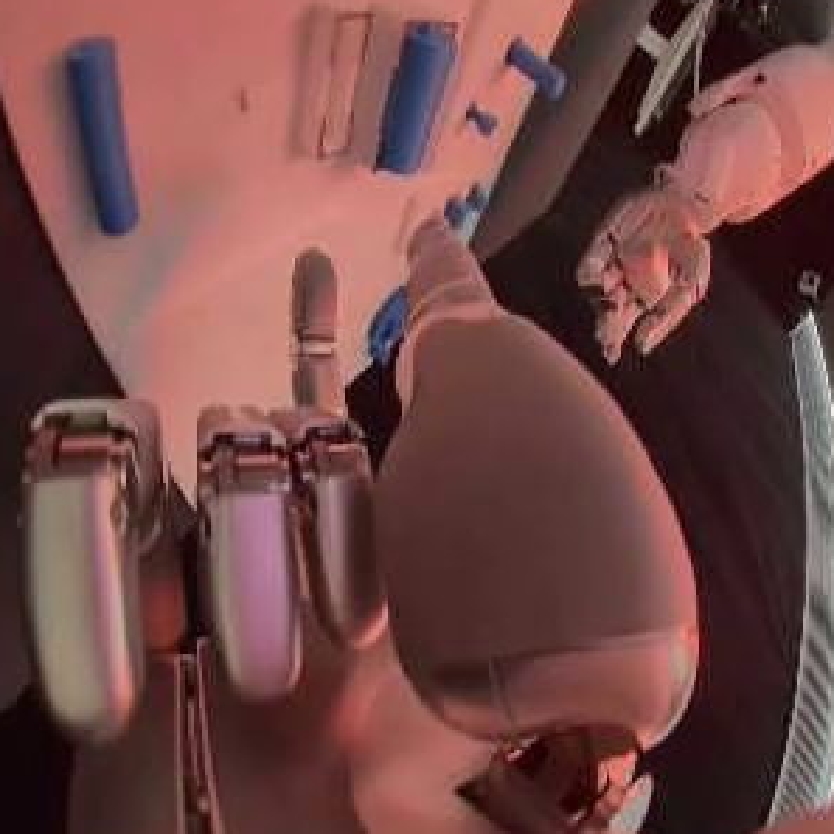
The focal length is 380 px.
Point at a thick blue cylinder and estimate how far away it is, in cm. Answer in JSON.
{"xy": [428, 49], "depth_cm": 13.7}
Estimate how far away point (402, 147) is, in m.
0.17
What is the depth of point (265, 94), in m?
0.13
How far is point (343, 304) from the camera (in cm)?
29.5
